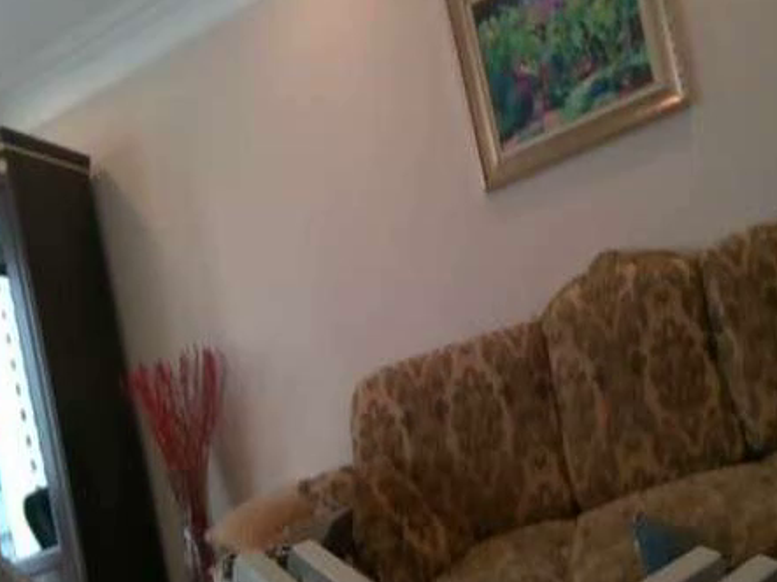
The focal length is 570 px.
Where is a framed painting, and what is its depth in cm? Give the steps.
Position in the image: (565, 41)
Opposite edges: (461, 71), (676, 13)
Apparent span = √((676 − 461)² + (71 − 13)²) = 223 px
Actual span ≈ 80.5 cm
Depth = focal length × actual span / apparent span = 570 × 80.5 / 223 = 205.8 cm
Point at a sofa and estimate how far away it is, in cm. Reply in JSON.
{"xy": [681, 402], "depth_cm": 174.0}
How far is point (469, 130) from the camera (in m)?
2.243
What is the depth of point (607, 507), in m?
1.663
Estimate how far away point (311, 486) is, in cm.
161.0
